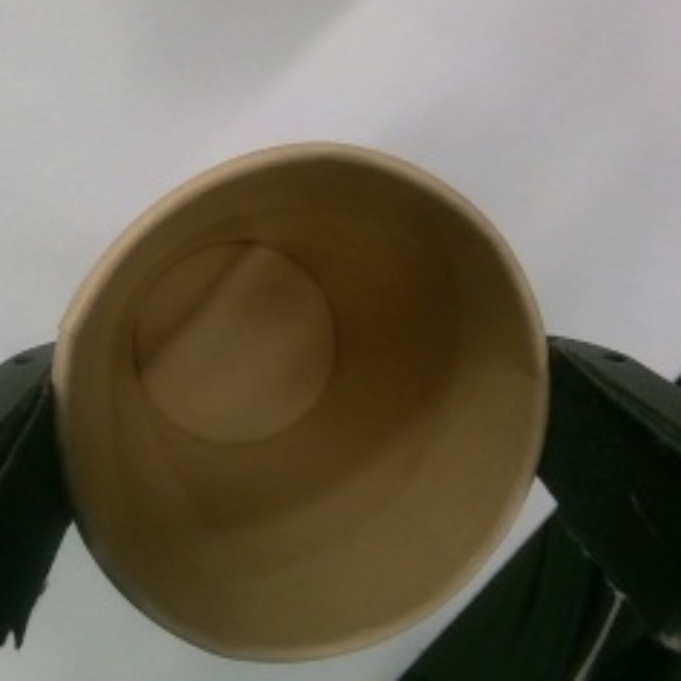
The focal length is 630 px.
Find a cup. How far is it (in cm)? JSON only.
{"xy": [303, 409], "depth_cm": 16.3}
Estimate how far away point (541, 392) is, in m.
0.09
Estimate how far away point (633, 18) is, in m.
0.26
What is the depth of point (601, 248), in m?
0.26
